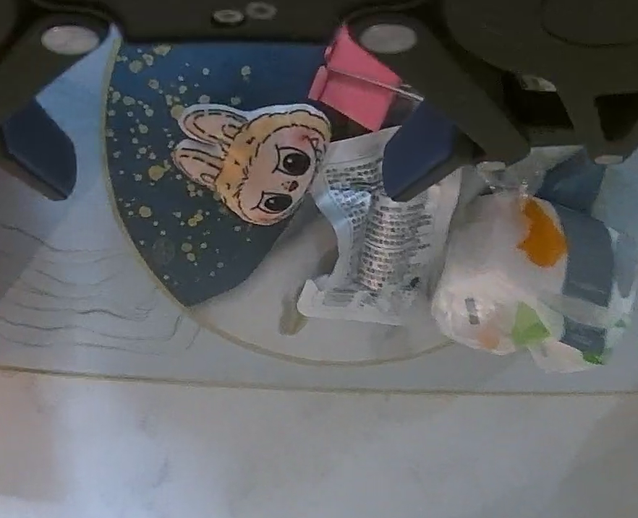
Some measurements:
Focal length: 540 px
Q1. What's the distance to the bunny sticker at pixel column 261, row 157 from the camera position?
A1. 198 mm

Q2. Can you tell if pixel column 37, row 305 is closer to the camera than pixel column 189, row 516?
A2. yes

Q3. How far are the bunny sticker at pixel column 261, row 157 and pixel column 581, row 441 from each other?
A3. 371 mm

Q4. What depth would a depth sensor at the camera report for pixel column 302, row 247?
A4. 259 mm

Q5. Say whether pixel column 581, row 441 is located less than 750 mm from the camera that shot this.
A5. yes

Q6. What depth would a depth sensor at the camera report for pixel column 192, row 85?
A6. 208 mm

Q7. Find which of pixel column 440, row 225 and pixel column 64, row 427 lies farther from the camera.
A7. pixel column 64, row 427

